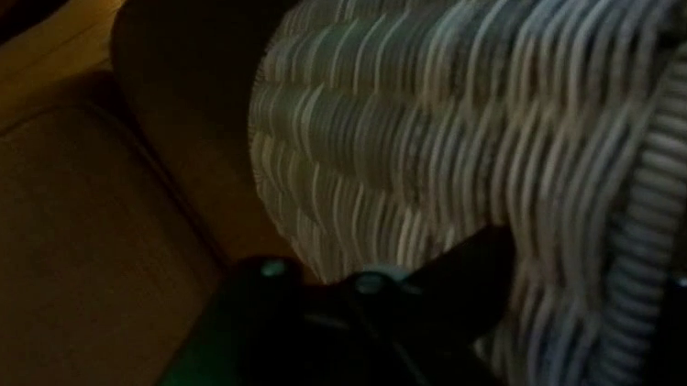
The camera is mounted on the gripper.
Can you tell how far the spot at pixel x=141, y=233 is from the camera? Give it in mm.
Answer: ~547 mm
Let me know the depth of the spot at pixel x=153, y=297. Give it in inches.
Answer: ~21.7 in
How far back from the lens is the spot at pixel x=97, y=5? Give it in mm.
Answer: ~982 mm
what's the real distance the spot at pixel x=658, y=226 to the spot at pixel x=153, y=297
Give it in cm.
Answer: ~48.8 cm
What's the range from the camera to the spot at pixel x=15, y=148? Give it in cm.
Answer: ~54.8 cm
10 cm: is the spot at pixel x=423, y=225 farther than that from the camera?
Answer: Yes
